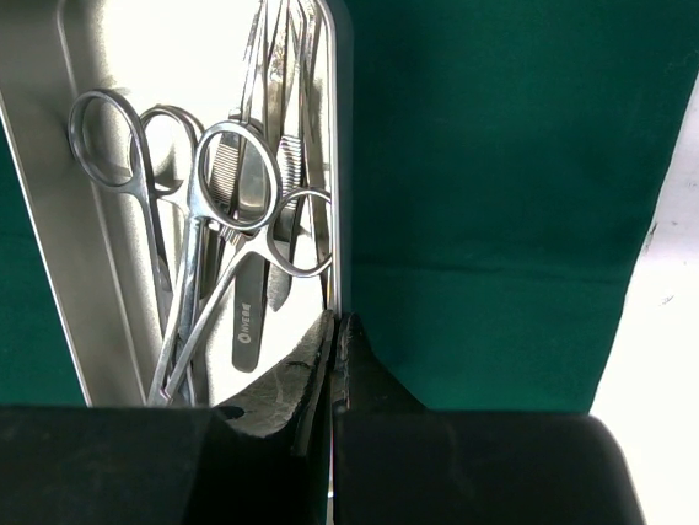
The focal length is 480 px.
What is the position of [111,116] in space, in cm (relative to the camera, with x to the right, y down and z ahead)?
(-8.0, -4.9, 16.2)

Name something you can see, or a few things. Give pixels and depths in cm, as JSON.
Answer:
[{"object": "steel tray", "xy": [39, 156], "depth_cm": 15.8}, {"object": "white tabletop", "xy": [691, 339], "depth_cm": 18.9}]

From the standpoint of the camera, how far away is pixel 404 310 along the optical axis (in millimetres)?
202

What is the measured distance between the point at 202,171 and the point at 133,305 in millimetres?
76

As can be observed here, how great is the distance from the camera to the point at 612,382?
0.20 m

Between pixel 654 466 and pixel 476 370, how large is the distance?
10.0cm

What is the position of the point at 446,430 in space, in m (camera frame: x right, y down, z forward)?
(0.007, 0.011, 0.033)

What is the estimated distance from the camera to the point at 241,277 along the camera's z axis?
17.2 cm

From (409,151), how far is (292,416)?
12.1cm

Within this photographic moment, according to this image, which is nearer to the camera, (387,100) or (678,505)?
(387,100)

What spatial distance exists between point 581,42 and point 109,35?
146mm

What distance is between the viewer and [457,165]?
0.17 metres

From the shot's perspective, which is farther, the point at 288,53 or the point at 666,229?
the point at 666,229

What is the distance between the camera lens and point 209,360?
0.19 meters

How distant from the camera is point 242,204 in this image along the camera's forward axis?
16.3 cm

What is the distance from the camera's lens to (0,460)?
32mm

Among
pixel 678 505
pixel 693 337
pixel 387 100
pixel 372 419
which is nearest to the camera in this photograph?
pixel 372 419

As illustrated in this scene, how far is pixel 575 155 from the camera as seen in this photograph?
0.535 ft
